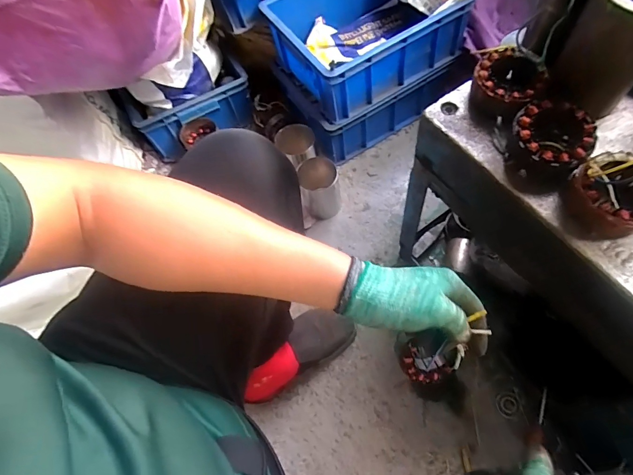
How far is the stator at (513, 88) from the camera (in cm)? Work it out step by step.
Opposite edges: (471, 82), (547, 82)
Actual size ≈ 9.4 cm
Size in pixels = 547 - 471 = 76 px
Focal length ≈ 370 px
Depth = focal length × actual size / size in pixels = 370 × 9.4 / 76 = 45.8 cm
